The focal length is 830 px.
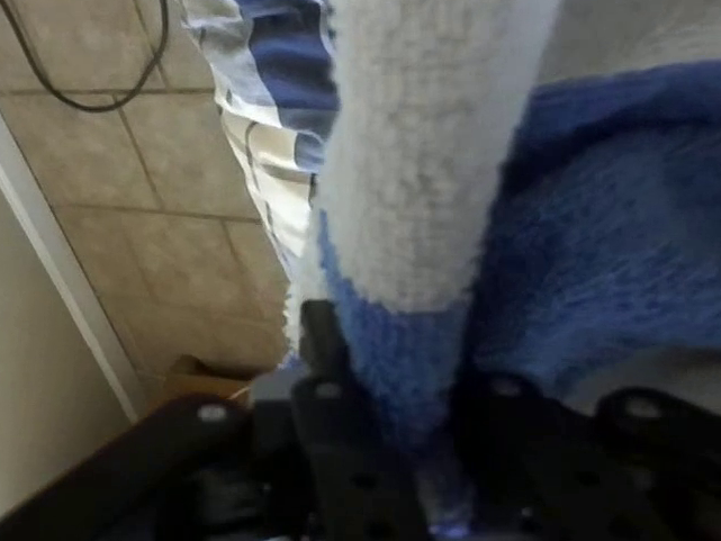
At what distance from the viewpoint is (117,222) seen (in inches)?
77.91

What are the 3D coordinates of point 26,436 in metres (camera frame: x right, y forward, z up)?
(-0.874, 2.071, -0.440)

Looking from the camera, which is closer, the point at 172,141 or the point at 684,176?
the point at 684,176

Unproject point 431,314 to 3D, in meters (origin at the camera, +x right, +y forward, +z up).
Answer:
(0.010, 0.130, -0.007)

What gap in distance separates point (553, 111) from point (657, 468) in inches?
2.69

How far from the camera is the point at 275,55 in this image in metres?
0.487

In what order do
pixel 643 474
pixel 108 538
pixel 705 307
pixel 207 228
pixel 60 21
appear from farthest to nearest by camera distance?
pixel 207 228 > pixel 60 21 > pixel 705 307 > pixel 643 474 > pixel 108 538

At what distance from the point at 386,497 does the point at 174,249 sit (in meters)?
1.929

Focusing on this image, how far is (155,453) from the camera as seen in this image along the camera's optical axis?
4.21 inches

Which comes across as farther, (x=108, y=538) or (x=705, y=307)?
(x=705, y=307)

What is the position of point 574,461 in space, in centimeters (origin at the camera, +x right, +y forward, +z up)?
(2.5, 10.7, -2.3)

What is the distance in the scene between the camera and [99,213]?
1984mm

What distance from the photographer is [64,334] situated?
7.125 feet

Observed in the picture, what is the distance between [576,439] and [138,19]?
1.579 m

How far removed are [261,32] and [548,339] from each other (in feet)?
1.224

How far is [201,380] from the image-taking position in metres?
2.185

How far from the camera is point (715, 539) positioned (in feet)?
0.393

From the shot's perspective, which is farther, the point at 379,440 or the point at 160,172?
the point at 160,172

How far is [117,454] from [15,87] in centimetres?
188.7

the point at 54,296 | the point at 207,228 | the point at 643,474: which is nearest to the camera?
the point at 643,474

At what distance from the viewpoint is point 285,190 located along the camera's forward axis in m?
0.582

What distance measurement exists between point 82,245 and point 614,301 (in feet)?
6.889

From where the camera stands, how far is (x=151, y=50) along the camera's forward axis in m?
1.574
